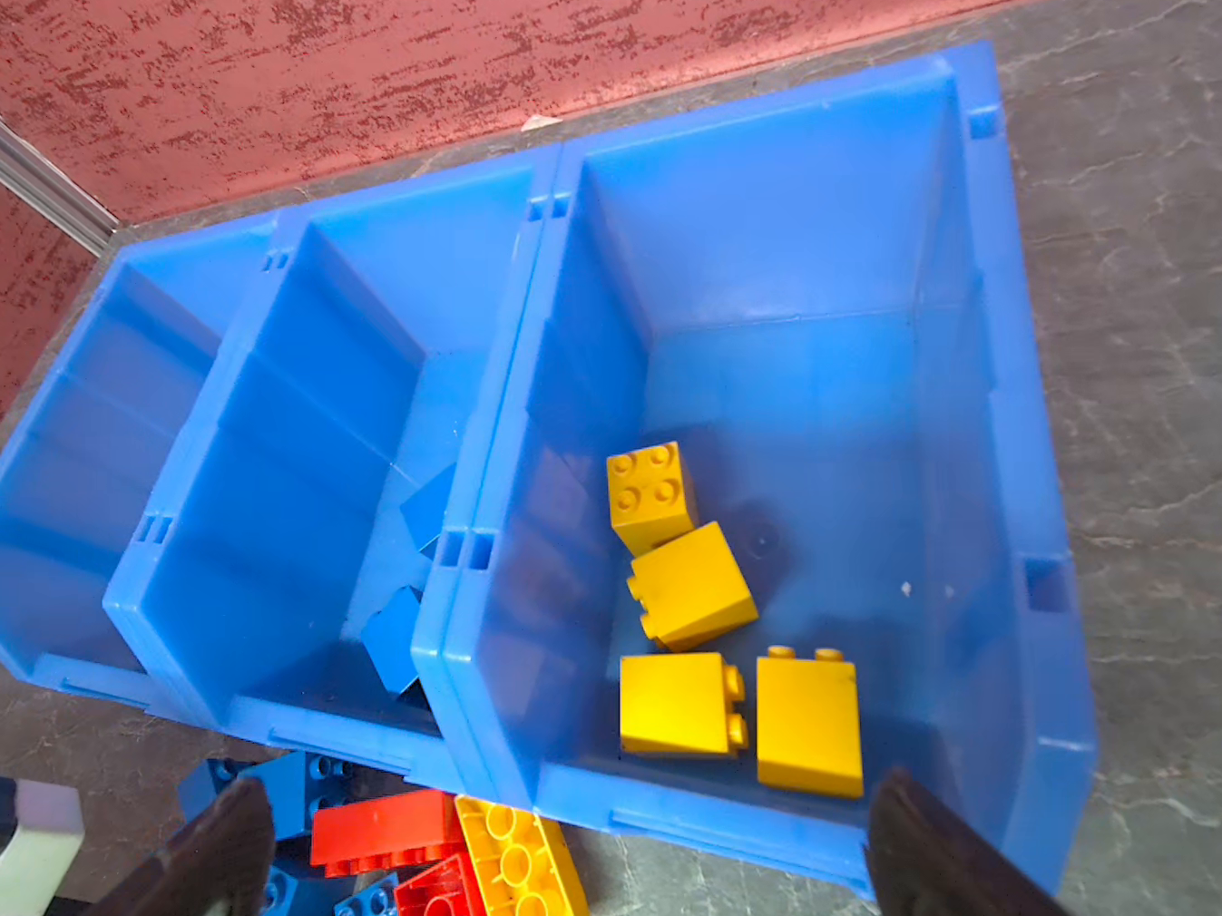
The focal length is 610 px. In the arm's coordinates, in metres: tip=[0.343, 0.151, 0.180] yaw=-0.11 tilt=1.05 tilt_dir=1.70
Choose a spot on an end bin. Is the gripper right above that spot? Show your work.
End bin: pixel (964, 81)
Spot straight below the gripper: (709, 844)
Offset right in the image: about 0.119 m
Offset up in the image: about 0.197 m
Image right, in the arm's axes = (cos(yaw), sin(yaw)) = (cos(-0.11), sin(-0.11)) = (0.994, -0.110)
Image up, in the arm's axes = (-sin(yaw), cos(yaw)) = (0.110, 0.994)
Move = offset right * image right + offset up * image up = 0.119 * (0.994, -0.110) + 0.197 * (0.110, 0.994) = (0.140, 0.183) m
Goal = tip + move = (0.343, 0.151) + (0.140, 0.183) = (0.483, 0.334) m
Distance to move = sqrt(0.140^2 + 0.183^2) = 0.230 m
Lined up (within 0.02 m)? 0.230 >= 0.02, so no
